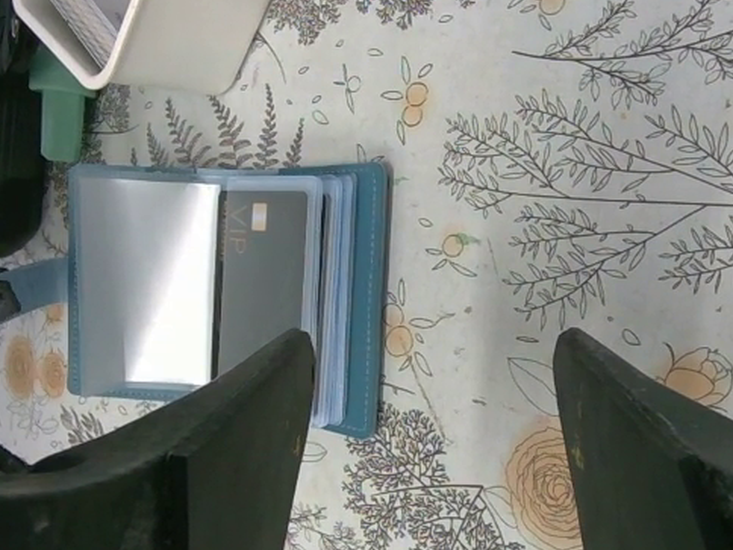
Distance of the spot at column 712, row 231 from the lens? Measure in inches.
6.9 inches
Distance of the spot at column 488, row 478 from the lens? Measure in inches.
8.7 inches
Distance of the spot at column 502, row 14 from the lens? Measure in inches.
8.6 inches
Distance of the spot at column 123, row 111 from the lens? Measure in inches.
14.3 inches
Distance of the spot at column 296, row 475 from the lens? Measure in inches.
5.2 inches
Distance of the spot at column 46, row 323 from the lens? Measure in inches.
16.3 inches
